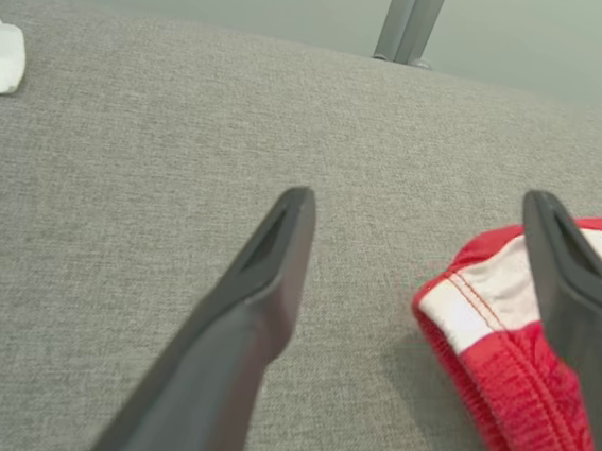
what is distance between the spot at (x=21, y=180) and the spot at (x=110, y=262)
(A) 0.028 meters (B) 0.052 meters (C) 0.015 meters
B

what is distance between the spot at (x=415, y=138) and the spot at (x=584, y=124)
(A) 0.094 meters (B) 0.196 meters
B

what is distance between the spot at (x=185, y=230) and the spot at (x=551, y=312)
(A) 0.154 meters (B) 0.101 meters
A

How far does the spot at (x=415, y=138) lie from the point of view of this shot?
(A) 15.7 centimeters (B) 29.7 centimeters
B

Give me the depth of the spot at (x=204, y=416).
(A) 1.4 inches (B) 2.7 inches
B

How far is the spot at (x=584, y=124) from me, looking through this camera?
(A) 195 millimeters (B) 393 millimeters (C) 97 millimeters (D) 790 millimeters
B

